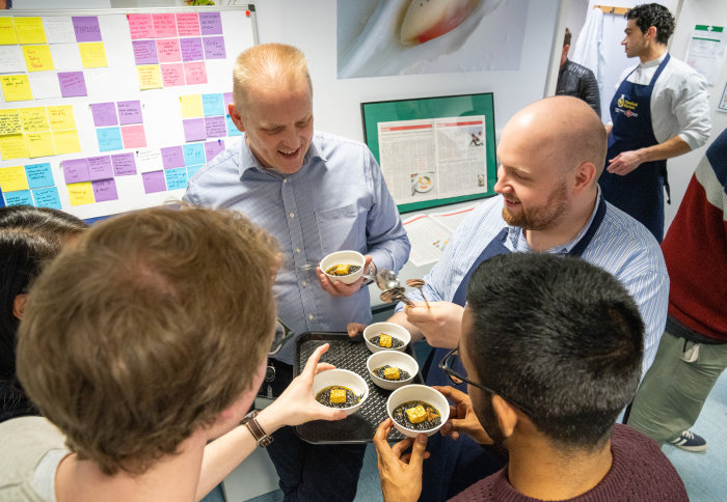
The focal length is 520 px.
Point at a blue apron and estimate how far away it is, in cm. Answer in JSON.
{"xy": [627, 139], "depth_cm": 218.5}
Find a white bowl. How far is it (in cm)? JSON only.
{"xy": [420, 396], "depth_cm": 95.6}
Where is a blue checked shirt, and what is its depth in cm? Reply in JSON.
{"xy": [602, 251], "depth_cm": 98.3}
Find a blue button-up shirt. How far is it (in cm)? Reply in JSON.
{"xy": [311, 221], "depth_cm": 113.8}
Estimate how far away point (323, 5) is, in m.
1.43
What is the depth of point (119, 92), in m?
1.32
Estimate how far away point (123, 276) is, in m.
0.48
